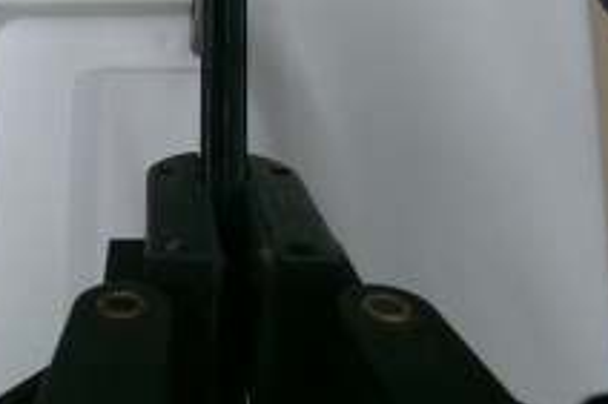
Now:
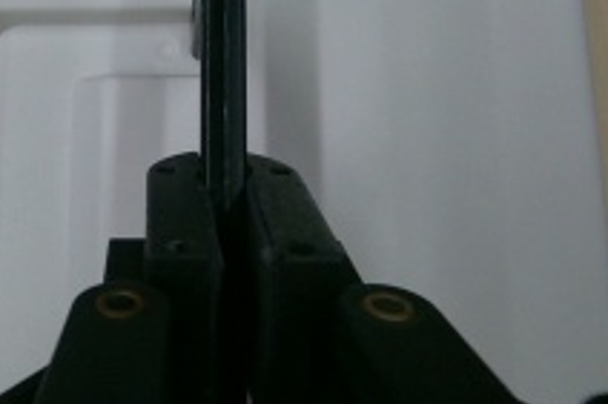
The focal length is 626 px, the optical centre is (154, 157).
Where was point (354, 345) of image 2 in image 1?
on the gripper
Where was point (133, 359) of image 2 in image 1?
on the gripper
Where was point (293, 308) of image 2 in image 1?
on the gripper
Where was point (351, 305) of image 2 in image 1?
on the gripper
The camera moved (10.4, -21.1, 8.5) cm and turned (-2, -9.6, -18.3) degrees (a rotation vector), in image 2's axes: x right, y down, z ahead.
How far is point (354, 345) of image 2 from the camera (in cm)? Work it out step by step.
Same point in image 1: it moves with the camera, so can't triangulate
Estimated depth: about 6.4 cm
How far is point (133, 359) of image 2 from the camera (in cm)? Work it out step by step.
Same point in image 1: it moves with the camera, so can't triangulate
Estimated depth: about 6.1 cm
